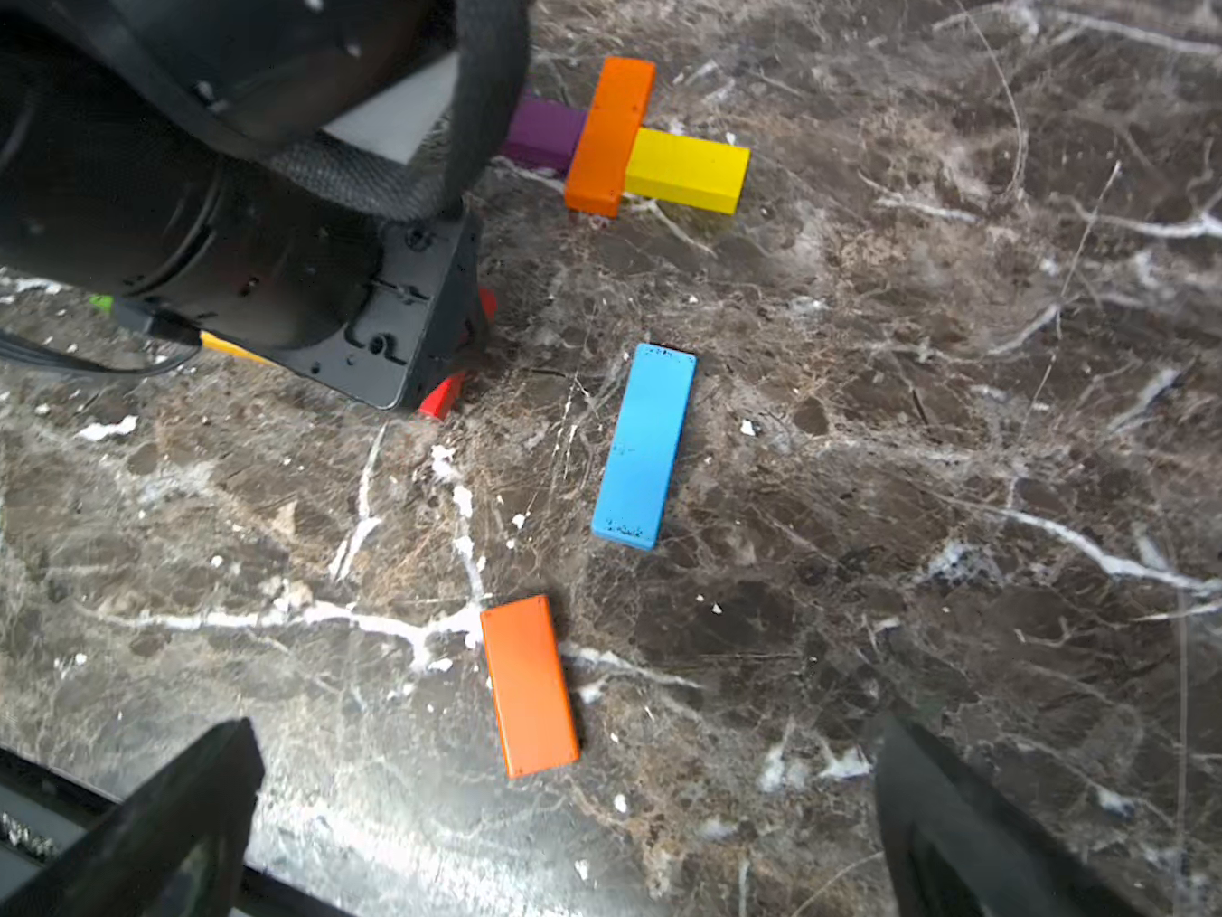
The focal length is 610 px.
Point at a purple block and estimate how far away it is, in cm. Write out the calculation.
Location: (545, 128)
Endpoints: (532, 166), (555, 103)
Apparent size = sqrt((555 - 532)^2 + (166 - 103)^2) = 67 px
Actual size: about 3.5 cm
Distance = focal length * actual size / apparent size = 610 * 3.5 / 67 = 31.9 cm
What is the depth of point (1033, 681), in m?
0.245
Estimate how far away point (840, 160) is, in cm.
32.8
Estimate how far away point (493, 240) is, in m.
0.332
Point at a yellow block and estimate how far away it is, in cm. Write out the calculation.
Location: (678, 170)
Endpoints: (629, 159), (743, 182)
Apparent size = sqrt((743 - 629)^2 + (182 - 159)^2) = 116 px
Actual size: about 6.0 cm
Distance = focal length * actual size / apparent size = 610 * 6.0 / 116 = 31.6 cm
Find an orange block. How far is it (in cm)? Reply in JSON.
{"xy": [624, 87], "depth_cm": 33.8}
